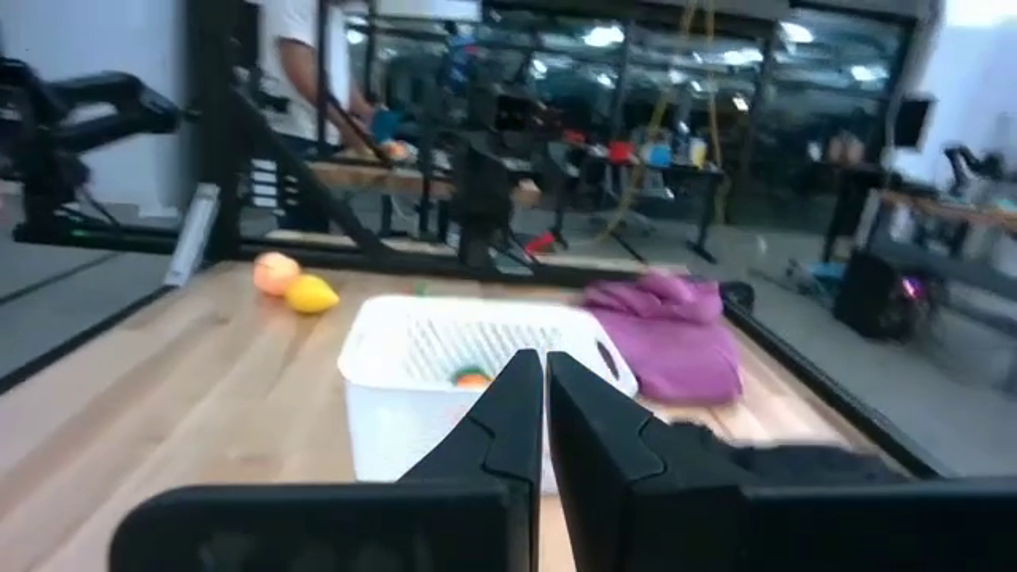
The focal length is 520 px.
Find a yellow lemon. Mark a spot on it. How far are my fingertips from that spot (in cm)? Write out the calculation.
Where the fingertips would meet: pixel (556, 373), depth ≈ 10.9 cm
Yellow lemon: pixel (312, 296), depth ≈ 58.7 cm
Ahead = object depth − fingertip depth = 58.7 − 10.9 = 47.8 cm
Right of the fingertips ≈ -23.1 cm
Down from the fingertips ≈ -0.5 cm
Straight-line distance = √(ahead² + right² + down²) = √(47.8² + (-23.1)² + (-0.5)²) = 53.1 cm
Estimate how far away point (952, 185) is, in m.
3.38
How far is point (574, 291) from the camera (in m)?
0.79
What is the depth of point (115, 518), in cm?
29.8
